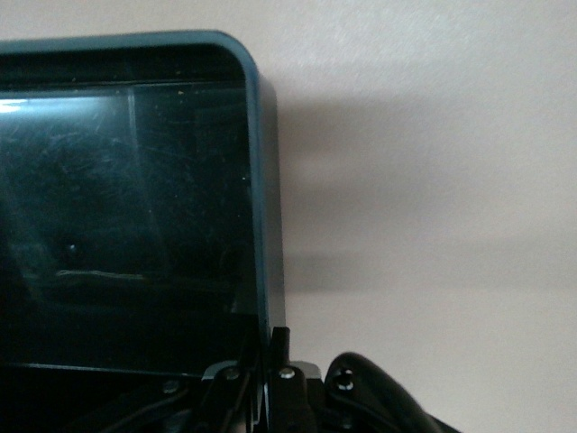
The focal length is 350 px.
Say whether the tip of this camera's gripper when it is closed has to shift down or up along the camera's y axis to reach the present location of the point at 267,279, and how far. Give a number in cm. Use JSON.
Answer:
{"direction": "up", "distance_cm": 3.6}

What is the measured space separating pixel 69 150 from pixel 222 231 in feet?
0.352

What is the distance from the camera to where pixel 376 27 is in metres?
0.180

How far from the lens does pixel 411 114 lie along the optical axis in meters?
0.193

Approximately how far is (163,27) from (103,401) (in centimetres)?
24.6

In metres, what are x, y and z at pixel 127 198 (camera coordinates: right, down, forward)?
(-0.105, -0.012, 0.224)

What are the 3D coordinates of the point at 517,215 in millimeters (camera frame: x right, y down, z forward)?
(135, -2, 206)

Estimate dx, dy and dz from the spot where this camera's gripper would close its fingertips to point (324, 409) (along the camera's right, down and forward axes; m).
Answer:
(0.021, -0.001, -0.058)

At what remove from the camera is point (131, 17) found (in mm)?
190

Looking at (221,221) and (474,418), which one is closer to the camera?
(221,221)

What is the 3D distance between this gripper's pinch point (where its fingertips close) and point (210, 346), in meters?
0.104

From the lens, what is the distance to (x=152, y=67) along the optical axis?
15.3 centimetres

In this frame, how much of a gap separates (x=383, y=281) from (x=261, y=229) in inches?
5.19

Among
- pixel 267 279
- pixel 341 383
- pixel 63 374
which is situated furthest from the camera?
pixel 63 374

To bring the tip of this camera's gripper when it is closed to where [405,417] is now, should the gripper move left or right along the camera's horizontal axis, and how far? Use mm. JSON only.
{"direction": "right", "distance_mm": 41}

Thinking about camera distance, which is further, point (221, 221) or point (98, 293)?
point (98, 293)

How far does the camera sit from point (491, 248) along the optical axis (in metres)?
0.215

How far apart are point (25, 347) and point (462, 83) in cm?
34.9

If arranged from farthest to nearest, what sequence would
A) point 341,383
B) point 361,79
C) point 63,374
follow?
point 63,374 → point 361,79 → point 341,383

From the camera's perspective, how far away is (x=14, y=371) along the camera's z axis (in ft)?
0.849

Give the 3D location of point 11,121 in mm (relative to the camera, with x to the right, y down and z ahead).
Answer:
(-172, -60, 213)

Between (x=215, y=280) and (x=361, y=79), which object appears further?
(x=215, y=280)

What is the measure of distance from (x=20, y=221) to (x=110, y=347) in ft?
0.358

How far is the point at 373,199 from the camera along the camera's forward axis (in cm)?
21.2

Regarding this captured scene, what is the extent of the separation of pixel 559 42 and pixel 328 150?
0.414ft

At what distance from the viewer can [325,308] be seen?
9.52 inches

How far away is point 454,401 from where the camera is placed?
0.259 metres
